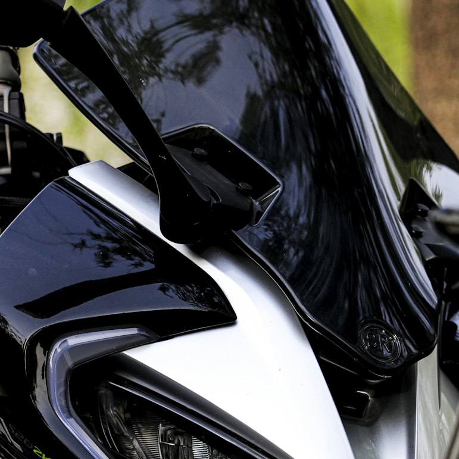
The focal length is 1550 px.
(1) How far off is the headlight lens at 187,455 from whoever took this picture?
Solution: 1113 mm
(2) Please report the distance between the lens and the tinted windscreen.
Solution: 1282 mm
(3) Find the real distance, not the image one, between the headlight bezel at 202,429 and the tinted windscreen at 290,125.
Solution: 308 mm
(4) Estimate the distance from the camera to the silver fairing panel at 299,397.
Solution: 1107 mm
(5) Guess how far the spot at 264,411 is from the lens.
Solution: 1096 mm
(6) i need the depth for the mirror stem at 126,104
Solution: 1150 mm
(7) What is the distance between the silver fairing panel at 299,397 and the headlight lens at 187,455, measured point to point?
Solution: 91 mm
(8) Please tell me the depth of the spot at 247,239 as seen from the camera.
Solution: 1189 mm
